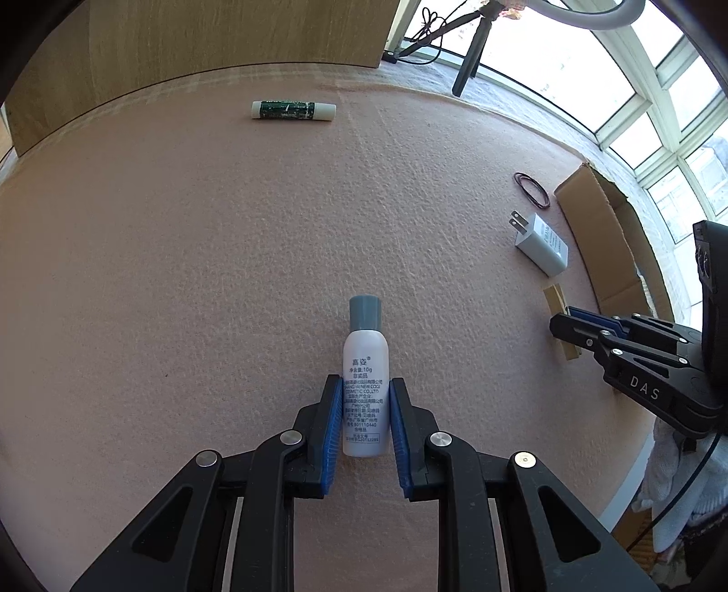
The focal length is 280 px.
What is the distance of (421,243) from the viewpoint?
0.178 meters

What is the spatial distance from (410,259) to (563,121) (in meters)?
0.839

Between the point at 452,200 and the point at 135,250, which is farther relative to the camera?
the point at 452,200

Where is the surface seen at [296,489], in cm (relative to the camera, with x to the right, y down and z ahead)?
(-1.8, 4.7, 6.2)

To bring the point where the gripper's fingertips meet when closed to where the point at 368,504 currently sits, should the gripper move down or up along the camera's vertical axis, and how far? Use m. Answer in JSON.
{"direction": "down", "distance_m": 0.062}

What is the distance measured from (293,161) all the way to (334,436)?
17.6cm

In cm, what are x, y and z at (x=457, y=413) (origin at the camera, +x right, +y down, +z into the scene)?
(5.2, 5.8, 14.7)

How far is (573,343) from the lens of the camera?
155 mm

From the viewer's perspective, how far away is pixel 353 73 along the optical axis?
252mm

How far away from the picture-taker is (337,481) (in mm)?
118

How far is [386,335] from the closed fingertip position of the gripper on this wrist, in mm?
32

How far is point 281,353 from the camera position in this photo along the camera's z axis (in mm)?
132

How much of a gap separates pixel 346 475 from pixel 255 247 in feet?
0.425

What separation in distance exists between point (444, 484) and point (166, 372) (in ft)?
0.429

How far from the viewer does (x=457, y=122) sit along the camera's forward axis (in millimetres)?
262

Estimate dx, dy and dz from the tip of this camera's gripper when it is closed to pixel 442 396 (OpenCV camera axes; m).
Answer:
(0.043, 0.013, 0.017)

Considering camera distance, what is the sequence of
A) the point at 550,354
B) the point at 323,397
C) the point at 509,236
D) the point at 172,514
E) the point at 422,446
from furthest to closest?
1. the point at 509,236
2. the point at 550,354
3. the point at 323,397
4. the point at 422,446
5. the point at 172,514

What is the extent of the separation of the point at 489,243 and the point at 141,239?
0.244 metres

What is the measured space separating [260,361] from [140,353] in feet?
0.222

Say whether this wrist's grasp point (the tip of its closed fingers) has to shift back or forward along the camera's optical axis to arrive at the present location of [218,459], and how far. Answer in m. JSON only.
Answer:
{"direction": "back", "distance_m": 0.068}

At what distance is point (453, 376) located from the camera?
0.154 meters

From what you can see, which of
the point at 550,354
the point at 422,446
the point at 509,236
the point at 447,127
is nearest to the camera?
the point at 422,446

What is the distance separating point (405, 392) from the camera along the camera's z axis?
104 mm

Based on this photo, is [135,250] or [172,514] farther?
[135,250]

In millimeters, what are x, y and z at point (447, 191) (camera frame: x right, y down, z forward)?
(66, -97, 205)

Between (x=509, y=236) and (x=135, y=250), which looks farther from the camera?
(x=509, y=236)

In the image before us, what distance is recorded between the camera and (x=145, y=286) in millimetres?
121
